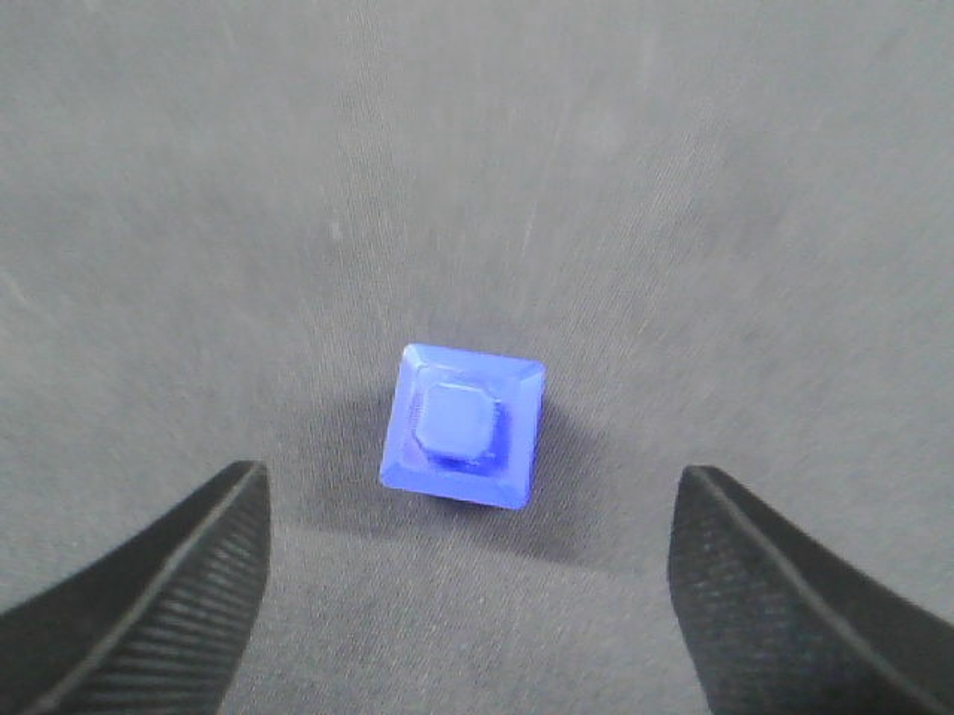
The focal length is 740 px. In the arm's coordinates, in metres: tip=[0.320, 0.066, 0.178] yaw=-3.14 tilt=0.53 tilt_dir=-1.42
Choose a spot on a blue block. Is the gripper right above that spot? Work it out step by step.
Blue block: at (465, 413)
Going straight down, the gripper lands at: (500, 484)
Gap right in the picture ≈ -0.009 m
Gap up in the picture ≈ 0.021 m
Picture right, in the arm's axes = (cos(yaw), sin(yaw)) = (cos(-3.14), sin(-3.14)) = (-1.000, -0.002)
Picture up, in the arm's axes = (-sin(yaw), cos(yaw)) = (0.002, -1.000)
Move = gap right * picture right + gap up * picture up = -0.009 * (-1.000, -0.002) + 0.021 * (0.002, -1.000) = (0.009, -0.021) m
New position = tip + move = (0.320, 0.066) + (0.009, -0.021) = (0.329, 0.045) m
Length of the move = sqrt(0.009^2 + (-0.021)^2) = 0.023 m
Lined up (within 0.02 m)? 0.023 >= 0.02, so no
